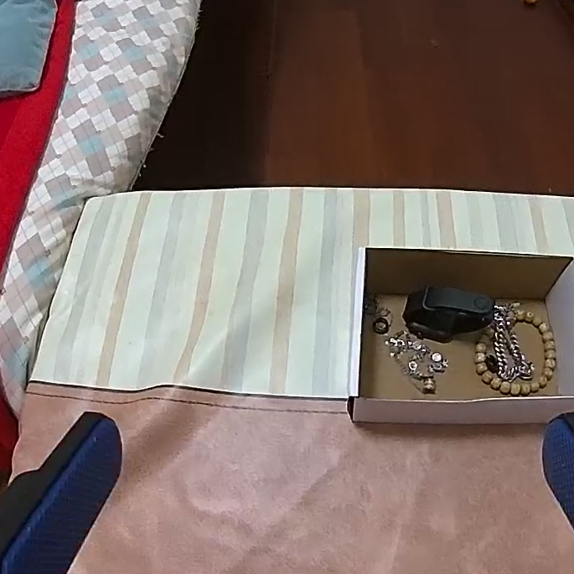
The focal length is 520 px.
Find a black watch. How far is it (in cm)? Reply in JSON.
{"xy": [447, 313], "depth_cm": 39.1}
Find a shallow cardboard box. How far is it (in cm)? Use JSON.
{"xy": [573, 318], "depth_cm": 37.4}
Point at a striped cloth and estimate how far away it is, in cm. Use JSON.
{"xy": [209, 284], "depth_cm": 45.9}
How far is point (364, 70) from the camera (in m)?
1.29
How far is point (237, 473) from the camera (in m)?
0.37
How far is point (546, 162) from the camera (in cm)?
111.2
